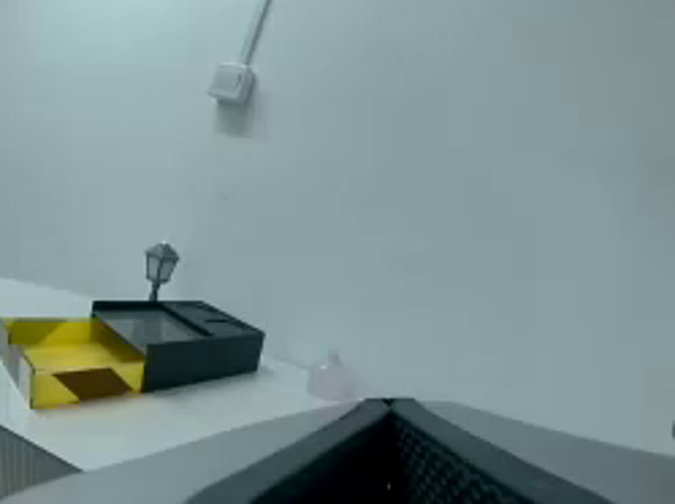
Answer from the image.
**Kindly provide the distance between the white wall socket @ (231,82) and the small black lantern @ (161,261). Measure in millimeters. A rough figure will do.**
434 mm

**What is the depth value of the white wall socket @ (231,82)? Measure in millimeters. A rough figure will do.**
907 mm

